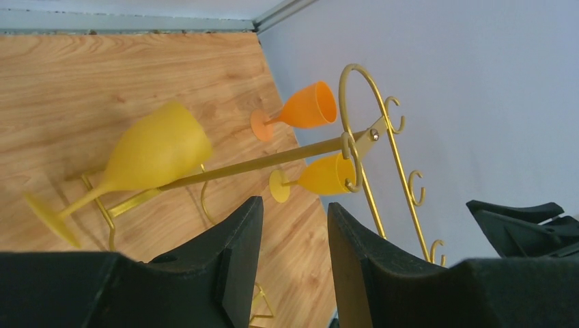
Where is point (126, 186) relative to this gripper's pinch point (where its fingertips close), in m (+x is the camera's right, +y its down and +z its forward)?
(-0.170, 0.001, 0.147)

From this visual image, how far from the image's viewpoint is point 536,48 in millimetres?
539

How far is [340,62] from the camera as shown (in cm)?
71.2

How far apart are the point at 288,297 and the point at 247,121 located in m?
0.377

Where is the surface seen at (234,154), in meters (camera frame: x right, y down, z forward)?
(-0.115, -0.025, 0.565)

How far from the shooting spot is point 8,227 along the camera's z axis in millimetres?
284

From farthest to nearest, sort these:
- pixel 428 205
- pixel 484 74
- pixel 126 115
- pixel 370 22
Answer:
pixel 428 205, pixel 370 22, pixel 484 74, pixel 126 115

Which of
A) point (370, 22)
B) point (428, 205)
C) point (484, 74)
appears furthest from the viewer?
point (428, 205)

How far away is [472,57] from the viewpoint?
0.589 m

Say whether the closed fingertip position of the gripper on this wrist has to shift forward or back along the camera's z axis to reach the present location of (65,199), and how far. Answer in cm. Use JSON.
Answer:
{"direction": "forward", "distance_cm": 17.7}

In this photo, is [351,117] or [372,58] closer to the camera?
[372,58]

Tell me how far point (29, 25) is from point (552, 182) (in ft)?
2.973

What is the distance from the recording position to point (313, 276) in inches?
27.61

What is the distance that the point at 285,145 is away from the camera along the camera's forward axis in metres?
0.711

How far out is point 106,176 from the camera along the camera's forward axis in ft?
0.974

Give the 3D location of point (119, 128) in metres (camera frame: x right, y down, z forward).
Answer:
(-0.236, -0.052, 0.392)

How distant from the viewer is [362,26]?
0.659 meters

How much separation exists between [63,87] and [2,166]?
0.363ft

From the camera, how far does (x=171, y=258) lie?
0.238ft

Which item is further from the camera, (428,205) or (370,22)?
(428,205)

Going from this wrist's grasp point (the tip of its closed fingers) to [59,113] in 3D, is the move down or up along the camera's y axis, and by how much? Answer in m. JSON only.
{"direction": "up", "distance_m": 0.081}

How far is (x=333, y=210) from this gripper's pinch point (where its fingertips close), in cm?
2.9

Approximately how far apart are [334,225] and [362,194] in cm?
72.5

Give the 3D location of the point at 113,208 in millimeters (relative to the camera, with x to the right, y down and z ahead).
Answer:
(-224, 51, 361)

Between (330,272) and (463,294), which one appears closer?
(463,294)

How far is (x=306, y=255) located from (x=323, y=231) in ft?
0.334

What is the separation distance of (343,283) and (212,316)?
0.145ft
